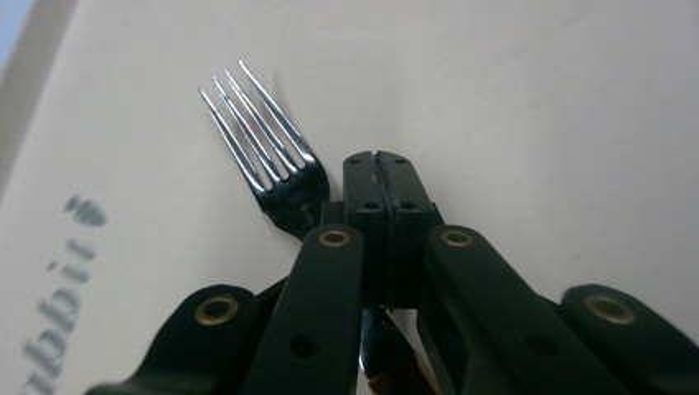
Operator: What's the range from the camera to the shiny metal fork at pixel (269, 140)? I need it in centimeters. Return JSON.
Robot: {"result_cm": 12.6}
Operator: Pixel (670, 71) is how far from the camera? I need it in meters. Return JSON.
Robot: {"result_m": 0.108}
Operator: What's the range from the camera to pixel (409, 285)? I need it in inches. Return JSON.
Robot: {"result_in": 3.3}
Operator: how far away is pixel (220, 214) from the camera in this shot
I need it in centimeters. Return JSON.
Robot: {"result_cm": 12.0}
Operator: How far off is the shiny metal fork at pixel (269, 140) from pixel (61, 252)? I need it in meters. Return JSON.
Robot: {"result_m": 0.085}
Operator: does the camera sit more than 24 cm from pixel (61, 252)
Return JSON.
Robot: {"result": false}
